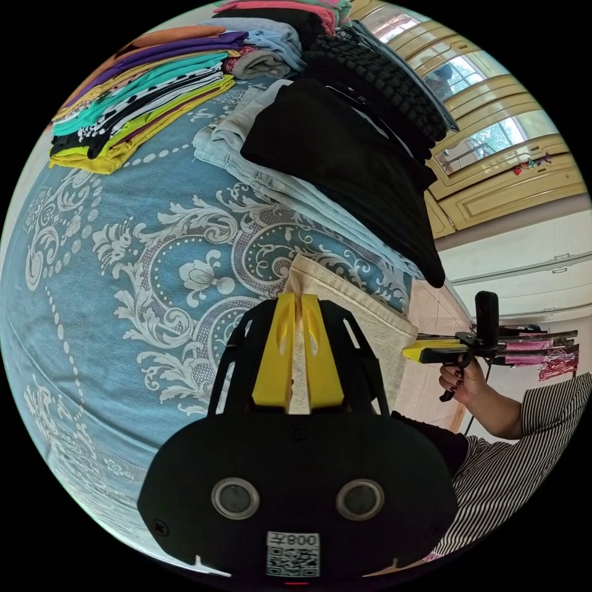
I'm wondering how far point (404, 216) is from point (181, 279). I need it in centimeters. Leave out the unit.
37

Camera-to-point (385, 256) range, in centimeters? Leave out the unit.
33

Point (183, 282) is how far from the camera, in centimeters? Leave out the unit.
20

Measure how far point (423, 323) and point (208, 298) are from each other. I need it in centimeters. Leave out the unit.
215

distance camera point (208, 298)
I need it in centimeters. Leave out the unit.
21

